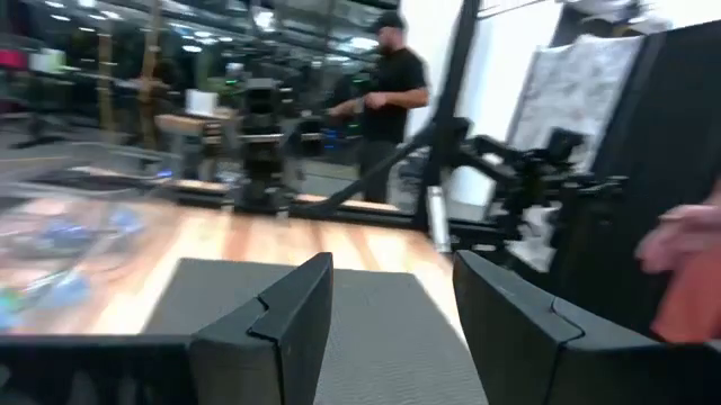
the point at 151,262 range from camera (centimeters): 48.2
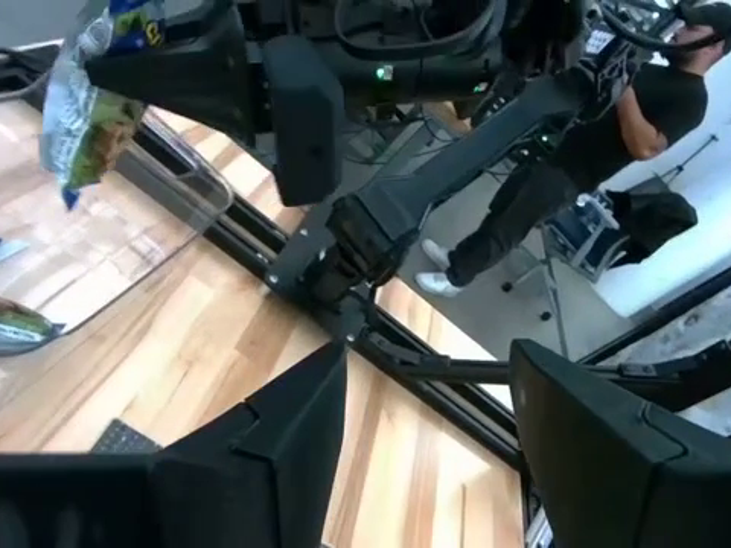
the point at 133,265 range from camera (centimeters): 45.7
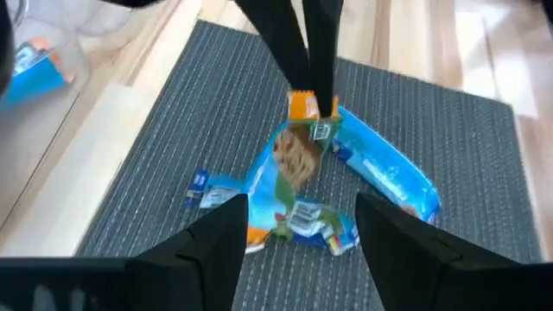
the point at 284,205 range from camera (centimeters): 14.5
